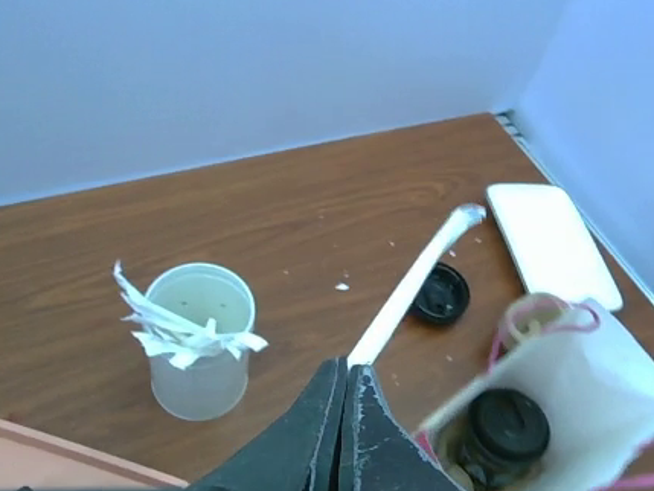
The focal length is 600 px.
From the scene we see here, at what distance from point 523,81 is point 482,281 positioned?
0.458 meters

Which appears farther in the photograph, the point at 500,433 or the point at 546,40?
the point at 546,40

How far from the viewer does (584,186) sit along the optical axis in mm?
1049

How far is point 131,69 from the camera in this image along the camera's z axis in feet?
2.434

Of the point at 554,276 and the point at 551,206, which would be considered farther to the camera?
the point at 551,206

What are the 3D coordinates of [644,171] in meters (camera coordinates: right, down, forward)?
(0.518, -0.121, 0.928)

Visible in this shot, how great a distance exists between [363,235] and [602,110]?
18.95 inches

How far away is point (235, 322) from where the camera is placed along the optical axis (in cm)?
63.9

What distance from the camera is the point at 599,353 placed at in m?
0.523

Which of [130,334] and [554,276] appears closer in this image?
[130,334]

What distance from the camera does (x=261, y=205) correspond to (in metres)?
0.863

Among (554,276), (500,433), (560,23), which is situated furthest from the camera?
(560,23)

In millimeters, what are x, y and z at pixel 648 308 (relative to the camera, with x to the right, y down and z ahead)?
(498, 98, 874)

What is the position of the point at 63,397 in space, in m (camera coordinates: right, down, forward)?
(-0.281, 0.163, 0.656)

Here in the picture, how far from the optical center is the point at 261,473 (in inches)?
2.91

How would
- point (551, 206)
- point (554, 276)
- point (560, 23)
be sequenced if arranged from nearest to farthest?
point (554, 276) → point (551, 206) → point (560, 23)

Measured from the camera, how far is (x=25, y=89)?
2.320ft

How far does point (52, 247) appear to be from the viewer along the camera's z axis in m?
0.764

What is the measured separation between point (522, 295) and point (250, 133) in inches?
18.43

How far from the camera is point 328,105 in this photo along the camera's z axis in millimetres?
932

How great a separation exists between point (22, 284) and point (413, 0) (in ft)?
2.064

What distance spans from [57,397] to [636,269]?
0.893 meters

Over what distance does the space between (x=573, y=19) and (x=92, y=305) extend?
87.7 cm
